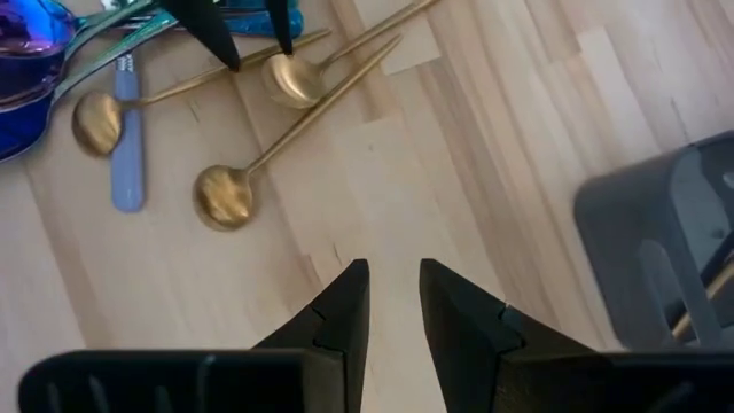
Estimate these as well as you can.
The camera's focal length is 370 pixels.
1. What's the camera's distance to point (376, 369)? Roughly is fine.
23 centimeters.
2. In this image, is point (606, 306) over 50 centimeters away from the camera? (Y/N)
N.
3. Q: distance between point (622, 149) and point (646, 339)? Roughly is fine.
12 centimeters.
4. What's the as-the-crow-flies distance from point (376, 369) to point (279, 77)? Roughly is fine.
20 centimeters.
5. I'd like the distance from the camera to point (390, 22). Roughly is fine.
25 centimeters.
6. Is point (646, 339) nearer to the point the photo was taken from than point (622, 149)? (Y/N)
Y.
